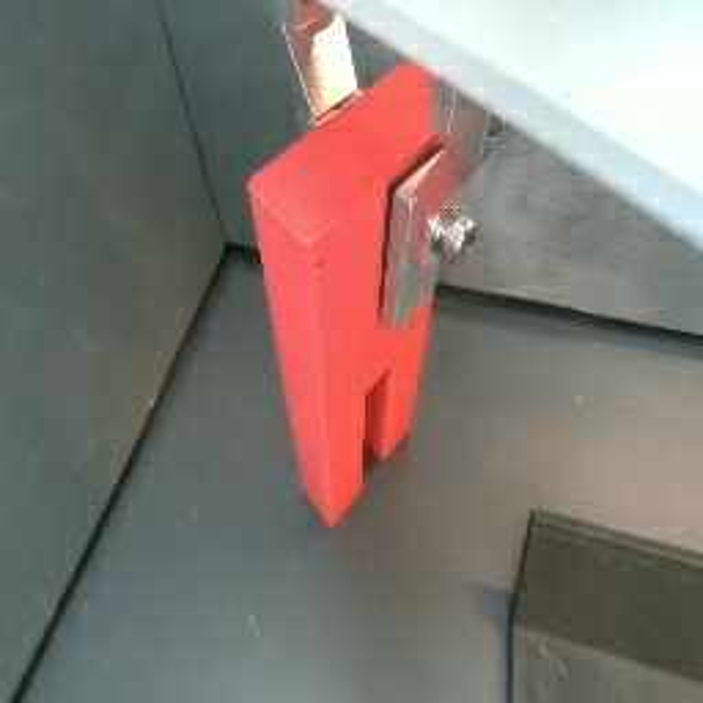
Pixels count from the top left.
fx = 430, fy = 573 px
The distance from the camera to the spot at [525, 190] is 27.1cm.
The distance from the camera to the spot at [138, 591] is 21.1cm.
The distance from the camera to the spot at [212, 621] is 20.3cm.
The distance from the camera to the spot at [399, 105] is 14.3cm.
